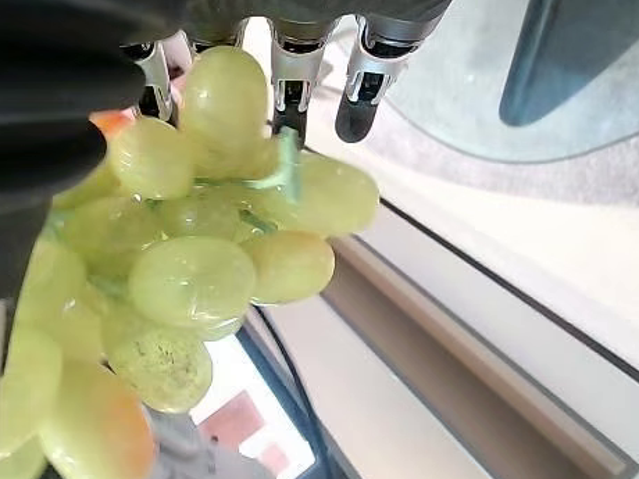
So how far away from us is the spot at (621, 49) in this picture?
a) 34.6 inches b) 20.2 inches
b
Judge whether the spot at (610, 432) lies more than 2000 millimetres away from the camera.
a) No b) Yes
a
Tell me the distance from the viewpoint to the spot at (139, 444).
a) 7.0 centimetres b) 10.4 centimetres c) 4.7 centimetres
b
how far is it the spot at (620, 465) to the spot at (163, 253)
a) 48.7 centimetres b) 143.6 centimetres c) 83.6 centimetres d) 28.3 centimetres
b
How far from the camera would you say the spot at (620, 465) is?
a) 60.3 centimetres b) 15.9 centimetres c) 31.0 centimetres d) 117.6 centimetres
d
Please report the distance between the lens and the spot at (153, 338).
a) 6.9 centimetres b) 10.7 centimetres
b
